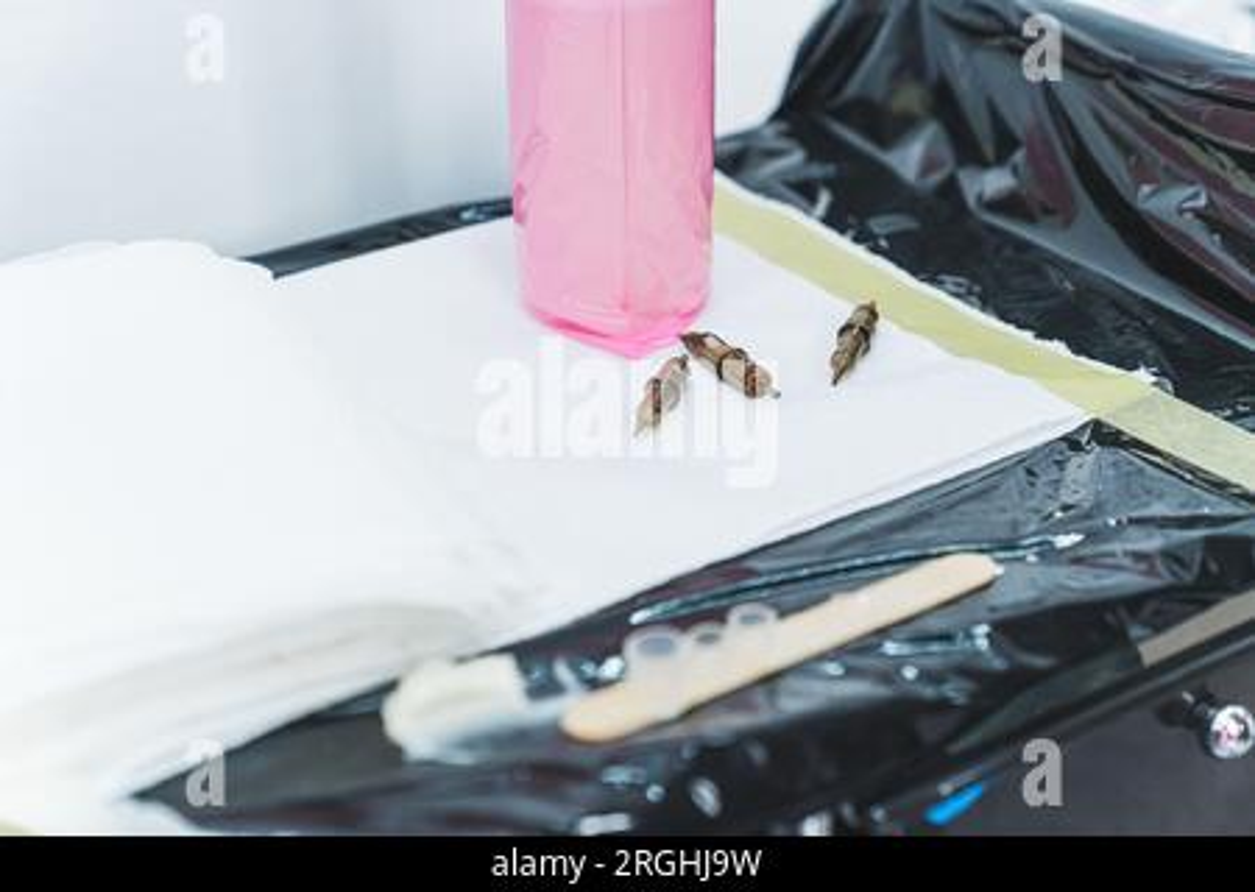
Longest side of the wooden craft stick — how long? I need it in centimeters. -> 14.3
